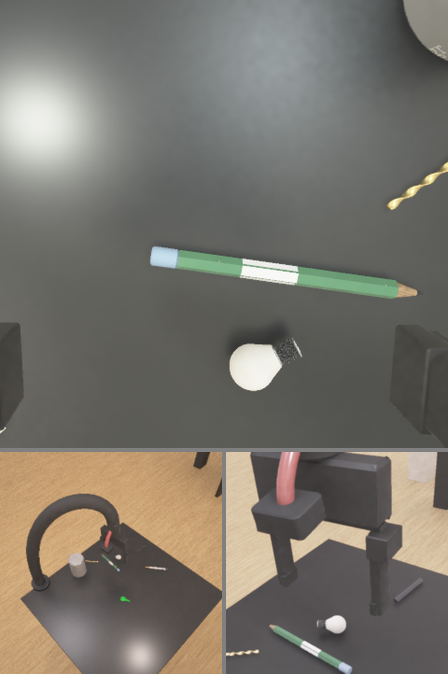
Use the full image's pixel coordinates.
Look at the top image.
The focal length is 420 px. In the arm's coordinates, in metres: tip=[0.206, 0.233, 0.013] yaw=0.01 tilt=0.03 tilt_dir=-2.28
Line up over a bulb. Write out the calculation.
Bulb: pixel (260, 363)
Where the gripper would land: (194, 268)
Offset right in the image: about 0.035 m
Offset up in the image: about -0.045 m
Image right, in the arm's axes = (cos(yaw), sin(yaw)) = (cos(0.01), sin(0.01)) = (1.000, 0.010)
Image up, in the arm's axes = (-sin(yaw), cos(yaw)) = (-0.010, 1.000)
Move = offset right * image right + offset up * image up = 0.035 * (1.000, 0.010) + (-0.045) * (-0.010, 1.000) = (0.035, -0.045) m
Goal = tip + move = (0.206, 0.233) + (0.035, -0.045) = (0.241, 0.188) m
Length of the move = sqrt(0.035^2 + (-0.045)^2) = 0.057 m
Lined up before moving (within 0.02 m)? 0.057 >= 0.02, so no
